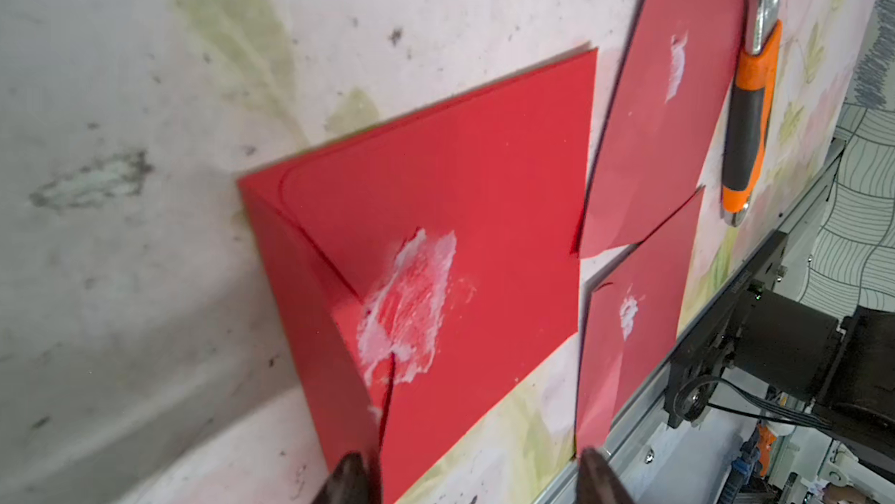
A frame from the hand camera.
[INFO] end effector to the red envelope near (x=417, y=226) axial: 4.3 cm
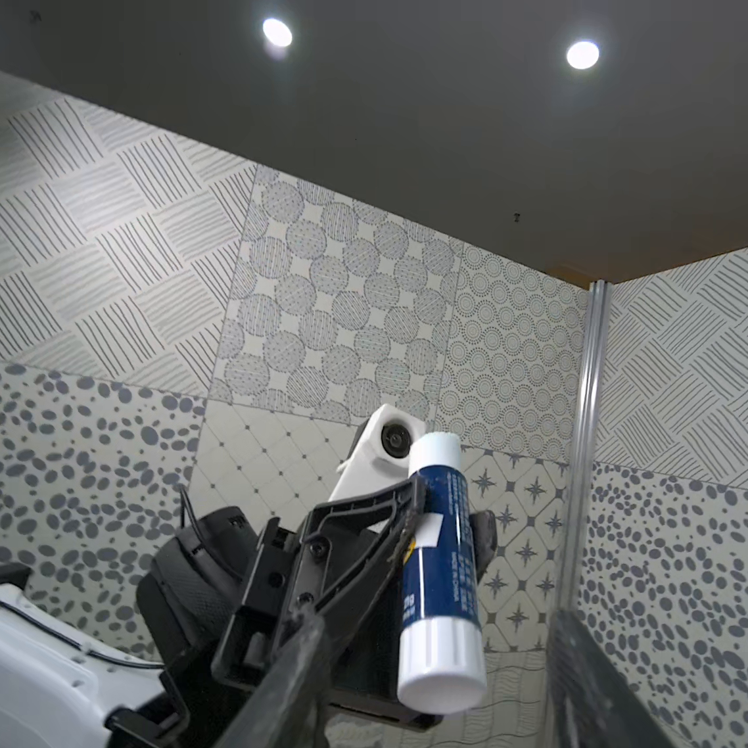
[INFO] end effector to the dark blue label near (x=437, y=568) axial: 3.7 cm
